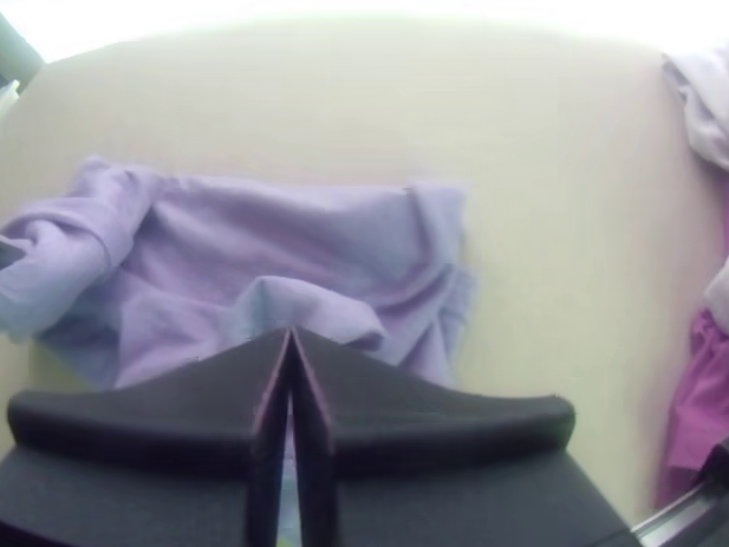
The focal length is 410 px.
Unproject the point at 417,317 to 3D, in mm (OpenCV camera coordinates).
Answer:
(23, 19, 174)

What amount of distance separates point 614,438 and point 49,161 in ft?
1.911

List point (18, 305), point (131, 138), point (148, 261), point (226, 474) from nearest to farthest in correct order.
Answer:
point (226, 474)
point (18, 305)
point (148, 261)
point (131, 138)

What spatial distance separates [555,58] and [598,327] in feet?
0.652

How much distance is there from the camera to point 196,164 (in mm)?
288

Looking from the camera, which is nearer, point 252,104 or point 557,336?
point 557,336

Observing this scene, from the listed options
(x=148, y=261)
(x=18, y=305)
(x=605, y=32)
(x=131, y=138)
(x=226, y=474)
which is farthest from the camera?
(x=131, y=138)

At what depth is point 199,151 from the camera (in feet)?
0.962

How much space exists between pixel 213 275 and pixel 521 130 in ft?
0.670

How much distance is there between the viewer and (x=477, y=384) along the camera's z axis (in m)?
0.183

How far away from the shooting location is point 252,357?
7.4 centimetres

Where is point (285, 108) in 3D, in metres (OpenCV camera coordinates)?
(-0.059, -0.127, 0.290)

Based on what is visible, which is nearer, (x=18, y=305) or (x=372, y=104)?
(x=18, y=305)

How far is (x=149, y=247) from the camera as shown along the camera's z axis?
0.703 ft

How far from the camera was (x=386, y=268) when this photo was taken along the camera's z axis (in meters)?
0.184

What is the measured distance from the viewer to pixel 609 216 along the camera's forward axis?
197mm

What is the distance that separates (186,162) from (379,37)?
0.194 m

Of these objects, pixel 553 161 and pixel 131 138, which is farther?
pixel 131 138

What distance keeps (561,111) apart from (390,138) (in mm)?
119

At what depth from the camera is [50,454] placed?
1.35 inches

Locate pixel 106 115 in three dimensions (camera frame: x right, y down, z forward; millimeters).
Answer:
(-289, -178, 368)

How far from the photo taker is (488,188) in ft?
0.730

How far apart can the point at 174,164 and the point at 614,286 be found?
1.055ft
